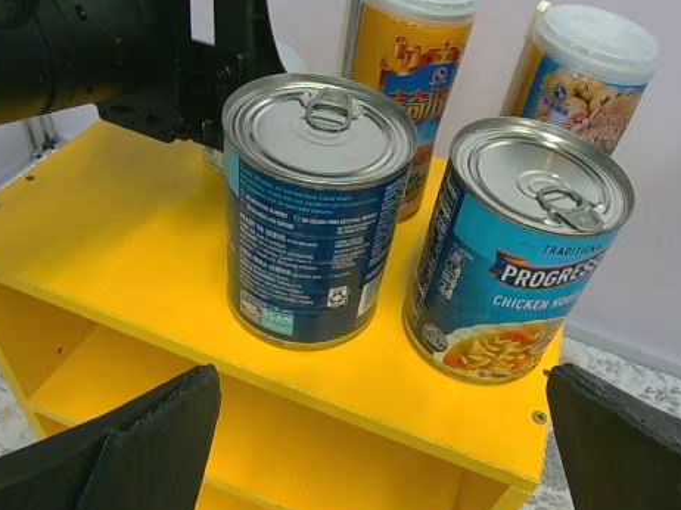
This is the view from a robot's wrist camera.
[request] Which of the tall picture-labelled can at (413,6) and the small can at (534,205) has the smaller distance to the fingertips? Reply in plain English.
[reply] The nearer one: the small can.
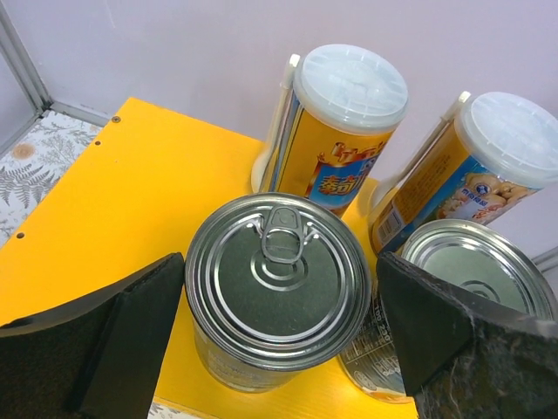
[request] Which of the small can at (280,283) and the tall picture-labelled can at (343,111) has the smaller distance to the fingertips? Reply in plain English.
[reply] The nearer one: the small can.
